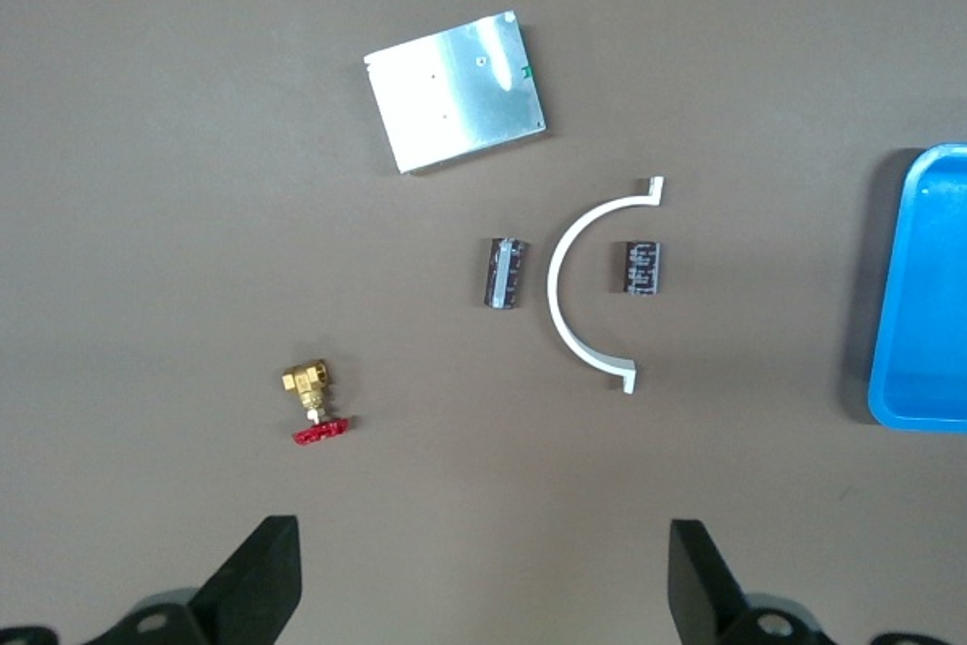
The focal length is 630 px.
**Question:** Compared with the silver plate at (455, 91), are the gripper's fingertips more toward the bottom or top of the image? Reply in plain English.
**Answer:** The gripper's fingertips are nearer the bottom of the image than the silver plate at (455, 91).

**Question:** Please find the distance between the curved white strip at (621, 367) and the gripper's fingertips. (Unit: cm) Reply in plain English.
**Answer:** About 43.4 centimeters straight-line.

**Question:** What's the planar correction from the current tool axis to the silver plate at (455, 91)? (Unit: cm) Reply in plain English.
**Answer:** Go 4.7 centimeters left and 21.8 centimeters up.

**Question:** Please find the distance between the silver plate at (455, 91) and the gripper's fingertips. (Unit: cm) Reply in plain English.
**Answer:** About 44.0 centimeters straight-line.

